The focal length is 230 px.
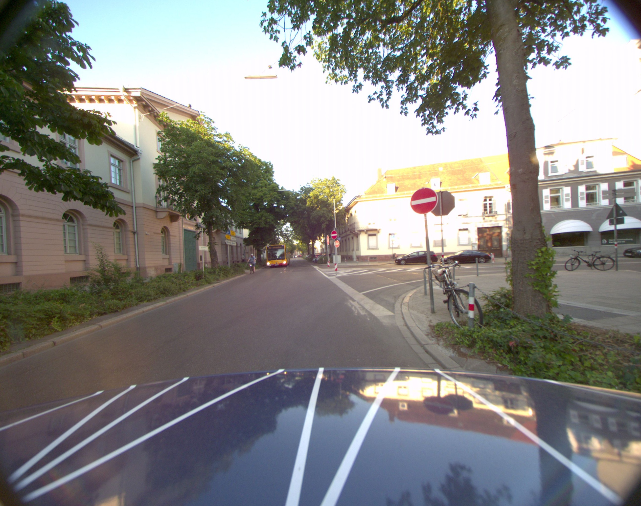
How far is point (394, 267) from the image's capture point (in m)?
22.1

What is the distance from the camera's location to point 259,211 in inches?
1312

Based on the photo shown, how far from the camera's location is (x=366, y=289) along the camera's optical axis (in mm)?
9557

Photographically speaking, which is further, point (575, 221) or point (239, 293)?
point (575, 221)

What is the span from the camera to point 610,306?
4.74 m

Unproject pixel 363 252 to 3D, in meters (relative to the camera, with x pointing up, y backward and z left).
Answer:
(0.45, -30.44, -5.70)

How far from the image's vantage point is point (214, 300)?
29.5 feet

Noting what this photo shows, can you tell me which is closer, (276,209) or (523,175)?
(523,175)

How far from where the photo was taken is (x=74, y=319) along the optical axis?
551cm

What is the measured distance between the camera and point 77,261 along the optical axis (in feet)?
40.1

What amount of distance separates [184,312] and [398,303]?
6.83 metres

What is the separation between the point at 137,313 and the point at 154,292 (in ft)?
6.73

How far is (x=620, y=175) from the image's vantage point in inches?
890

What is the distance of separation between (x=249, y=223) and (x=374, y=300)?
25.7 m

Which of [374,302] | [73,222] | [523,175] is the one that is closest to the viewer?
[523,175]

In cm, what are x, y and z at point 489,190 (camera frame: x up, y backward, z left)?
(751, -2617, -1945)

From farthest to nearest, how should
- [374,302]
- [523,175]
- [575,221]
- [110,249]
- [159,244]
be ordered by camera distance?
[575,221]
[159,244]
[110,249]
[374,302]
[523,175]

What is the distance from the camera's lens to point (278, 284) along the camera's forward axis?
12.5 metres

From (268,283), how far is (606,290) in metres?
13.0

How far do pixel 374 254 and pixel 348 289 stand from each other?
21.2 m

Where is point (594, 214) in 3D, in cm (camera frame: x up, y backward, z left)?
(425, -2355, -2858)

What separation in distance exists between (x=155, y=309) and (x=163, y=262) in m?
13.7

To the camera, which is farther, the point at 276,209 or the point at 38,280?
the point at 276,209
